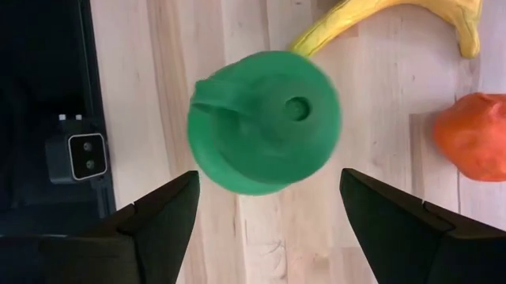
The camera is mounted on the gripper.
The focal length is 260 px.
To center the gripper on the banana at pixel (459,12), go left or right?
right

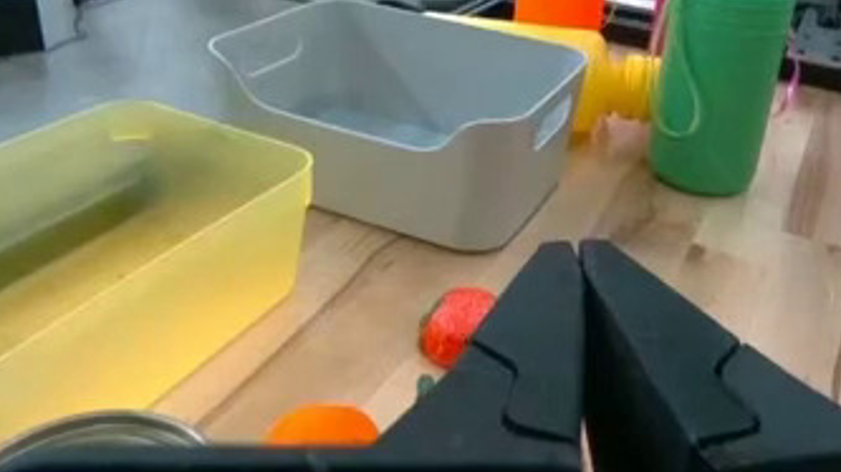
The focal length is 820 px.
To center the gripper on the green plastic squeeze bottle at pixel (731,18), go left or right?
right

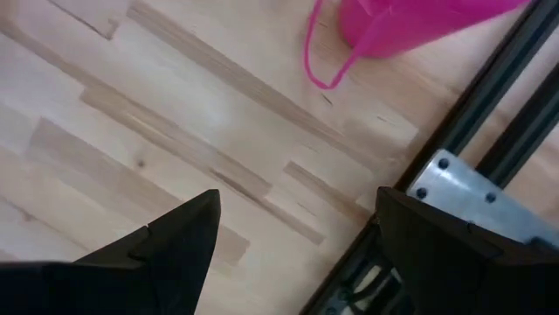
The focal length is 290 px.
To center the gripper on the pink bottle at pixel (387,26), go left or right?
right

